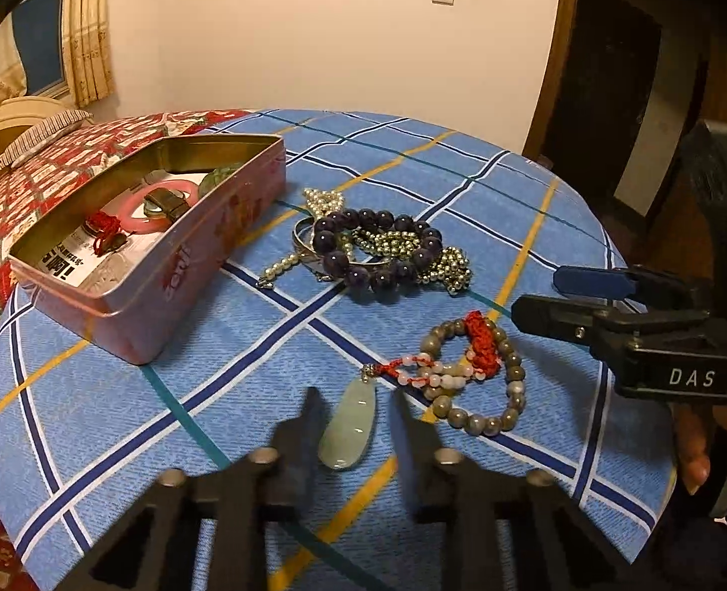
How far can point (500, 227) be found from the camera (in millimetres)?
234

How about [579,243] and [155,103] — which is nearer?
[579,243]

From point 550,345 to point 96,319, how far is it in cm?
22.6

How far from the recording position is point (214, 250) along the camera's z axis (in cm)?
16.3

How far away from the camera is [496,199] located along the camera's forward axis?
0.266 m

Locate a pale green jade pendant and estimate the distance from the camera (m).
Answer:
[348, 426], 0.111 m

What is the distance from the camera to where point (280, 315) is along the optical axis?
15.2 cm

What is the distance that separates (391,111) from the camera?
3.871ft

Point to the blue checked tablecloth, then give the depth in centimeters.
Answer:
(115, 403), 10.1 centimeters

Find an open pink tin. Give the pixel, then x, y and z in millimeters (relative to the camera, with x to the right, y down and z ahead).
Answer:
[159, 258], at (-91, -18, 116)

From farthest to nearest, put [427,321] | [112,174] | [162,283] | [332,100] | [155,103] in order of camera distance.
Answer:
1. [155,103]
2. [332,100]
3. [112,174]
4. [427,321]
5. [162,283]

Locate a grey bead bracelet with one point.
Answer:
(516, 388)

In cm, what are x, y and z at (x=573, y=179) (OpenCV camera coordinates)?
(128.9, -73.8, 148.1)

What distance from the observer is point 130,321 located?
0.103 metres

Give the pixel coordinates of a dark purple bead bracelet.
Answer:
(375, 253)

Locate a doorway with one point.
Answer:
(621, 83)

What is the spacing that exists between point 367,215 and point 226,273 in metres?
0.098

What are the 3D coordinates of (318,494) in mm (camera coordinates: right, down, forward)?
(-15, 69, 90)

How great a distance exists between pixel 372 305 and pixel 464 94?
4.049 feet

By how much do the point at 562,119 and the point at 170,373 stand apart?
1.943m

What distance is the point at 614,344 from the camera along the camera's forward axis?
0.085 meters

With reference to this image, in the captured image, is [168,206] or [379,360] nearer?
[379,360]

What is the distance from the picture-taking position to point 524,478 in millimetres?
65
